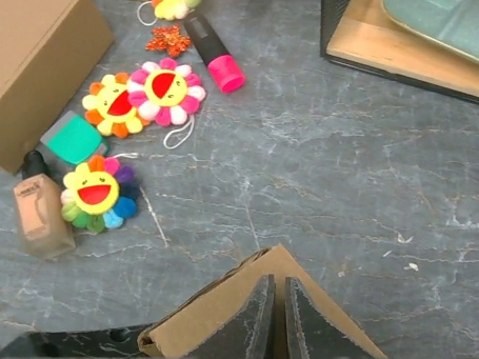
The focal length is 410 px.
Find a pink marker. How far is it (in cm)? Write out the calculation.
Location: (225, 71)
Edges: (201, 58), (223, 45)
Size in pixels = sqrt((223 - 201)^2 + (58 - 45)^2) = 26 px
Actual size ≈ 2.6 cm
Depth = focal length * actual size / size in pixels = 410 * 2.6 / 26 = 41.0 cm
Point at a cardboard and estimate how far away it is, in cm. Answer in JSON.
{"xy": [31, 36], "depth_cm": 37.5}
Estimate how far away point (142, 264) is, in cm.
35.8
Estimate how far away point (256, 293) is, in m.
0.126
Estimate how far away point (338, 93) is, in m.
0.396
